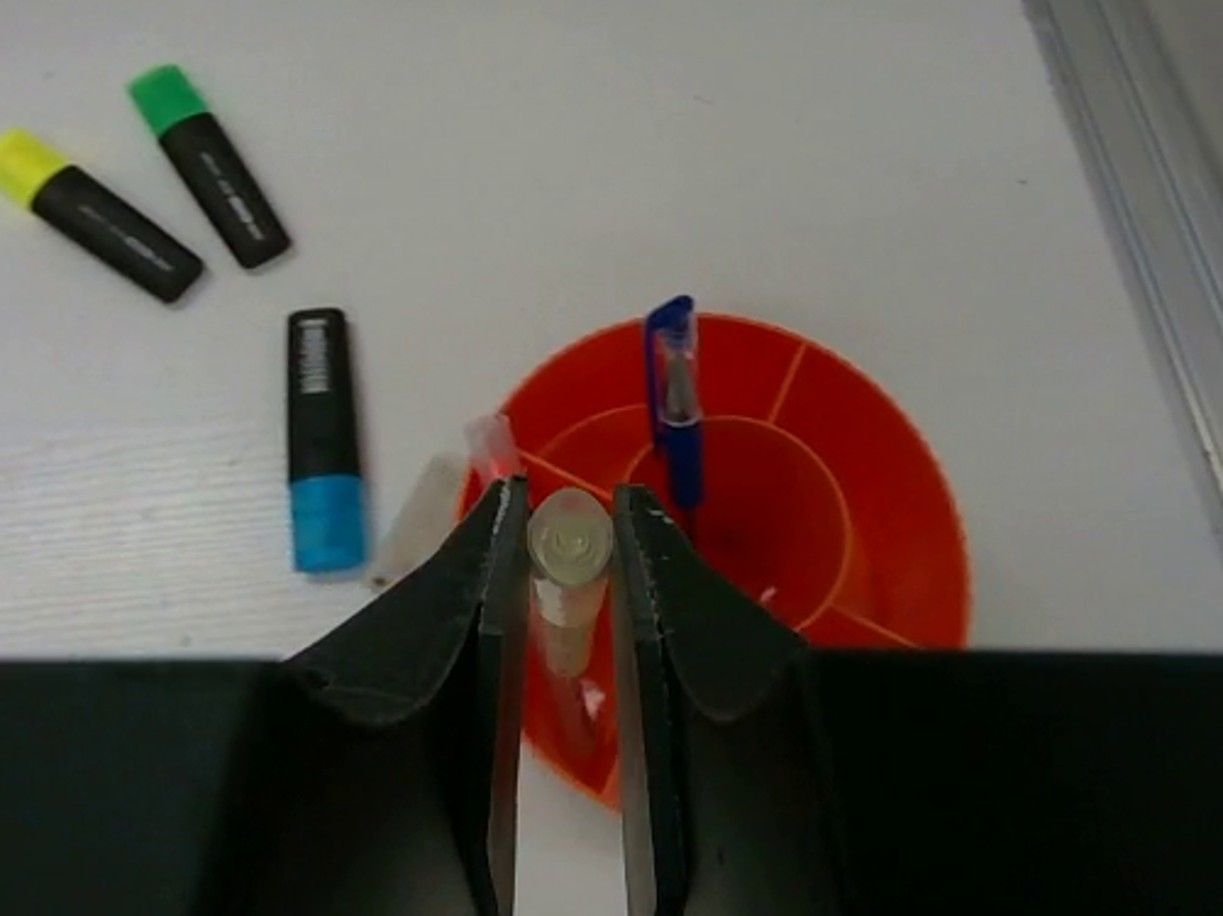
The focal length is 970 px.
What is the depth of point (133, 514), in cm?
35.7
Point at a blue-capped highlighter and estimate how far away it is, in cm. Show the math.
Position in the image: (323, 421)
Edges: (316, 311), (331, 570)
Apparent span = sqrt((331 - 316)^2 + (570 - 311)^2) = 259 px
Physical span ≈ 10.2 cm
Distance = focal length * physical span / apparent span = 970 * 10.2 / 259 = 38.2 cm
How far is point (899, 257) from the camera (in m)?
0.425
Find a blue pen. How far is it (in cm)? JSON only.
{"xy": [670, 323], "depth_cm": 22.7}
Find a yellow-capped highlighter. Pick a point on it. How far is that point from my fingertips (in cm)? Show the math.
Where the fingertips would meet: pixel (568, 504), depth ≈ 14.9 cm
Yellow-capped highlighter: pixel (20, 164), depth ≈ 39.6 cm
Ahead = object depth - fingertip depth = 39.6 - 14.9 = 24.7 cm
Right of the fingertips ≈ -22.7 cm
Down from the fingertips ≈ -10.6 cm
Distance = sqrt(ahead^2 + right^2 + down^2) = sqrt(24.7^2 + (-22.7)^2 + (-10.6)^2) = 35.2 cm
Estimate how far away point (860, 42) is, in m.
0.474
